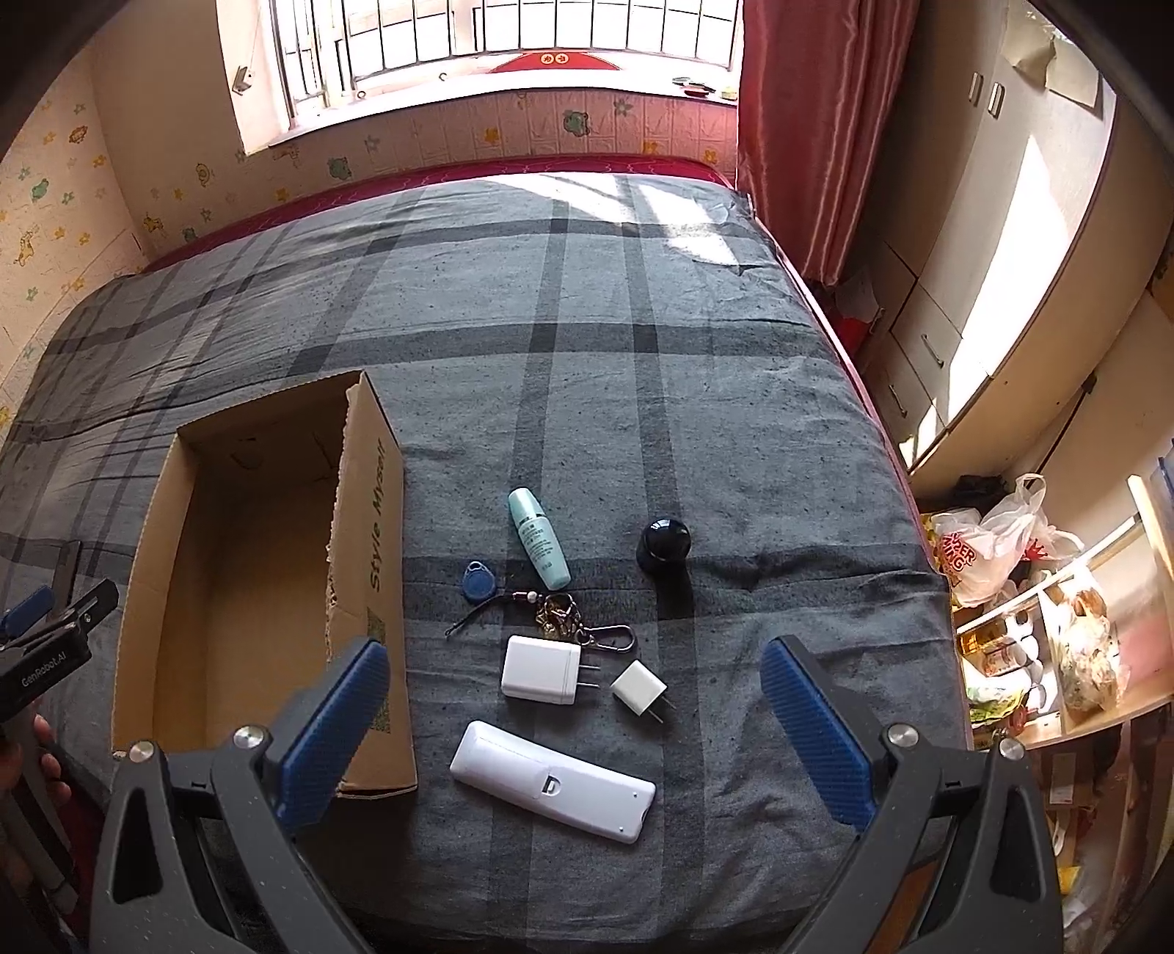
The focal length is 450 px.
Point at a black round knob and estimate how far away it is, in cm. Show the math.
Location: (662, 545)
Endpoints: (657, 575), (671, 518)
Size in pixels = sqrt((671 - 657)^2 + (575 - 518)^2) = 59 px
True size: about 4.5 cm
Distance from the camera = focal length * true size / size in pixels = 450 * 4.5 / 59 = 34.3 cm
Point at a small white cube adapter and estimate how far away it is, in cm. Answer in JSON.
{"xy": [639, 688], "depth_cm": 28.1}
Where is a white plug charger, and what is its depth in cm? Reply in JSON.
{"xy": [541, 668], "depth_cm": 28.8}
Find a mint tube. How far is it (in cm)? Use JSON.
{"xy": [540, 538], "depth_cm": 33.7}
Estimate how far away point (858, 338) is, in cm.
107.9
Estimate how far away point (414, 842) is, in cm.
23.4
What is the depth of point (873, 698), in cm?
26.6
